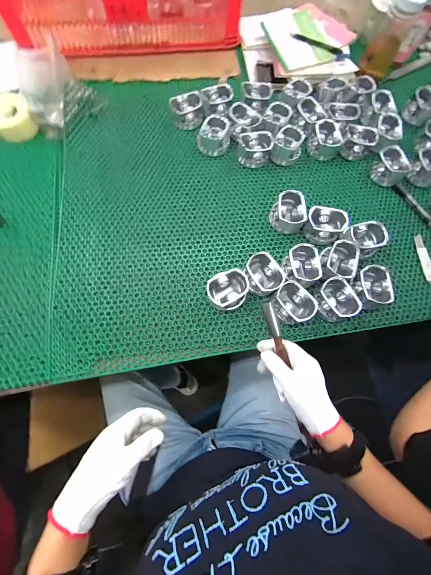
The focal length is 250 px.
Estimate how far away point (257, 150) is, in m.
0.55
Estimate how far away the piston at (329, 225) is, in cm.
51.7
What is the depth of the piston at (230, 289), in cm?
46.3
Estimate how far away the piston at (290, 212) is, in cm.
51.9
